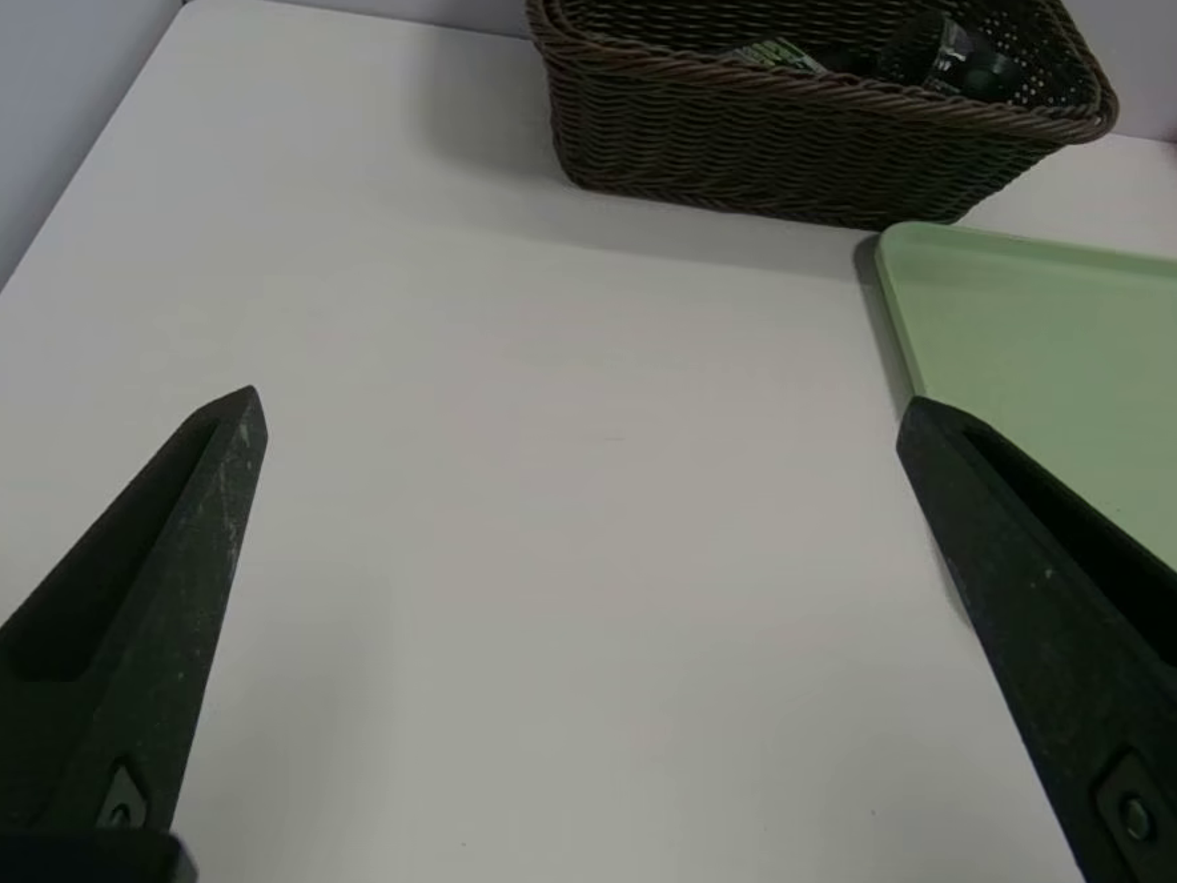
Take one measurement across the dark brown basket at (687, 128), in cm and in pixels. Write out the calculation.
Real size ≈ 28.0 cm
Opposite edges: (550, 93), (1113, 93)
Size in the image = 1113 − 550 = 563 px
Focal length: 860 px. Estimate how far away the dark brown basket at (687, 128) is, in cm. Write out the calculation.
Distance = focal length × real size ÷ size in the image = 860 × 28.0 ÷ 563 = 42.8 cm
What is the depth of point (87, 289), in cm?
39.3
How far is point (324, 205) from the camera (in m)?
0.450
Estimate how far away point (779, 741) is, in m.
0.300
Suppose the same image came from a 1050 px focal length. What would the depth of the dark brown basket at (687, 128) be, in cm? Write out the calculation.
Distance = focal length × real size ÷ size in the image = 1050 × 28.0 ÷ 563 = 52.2 cm
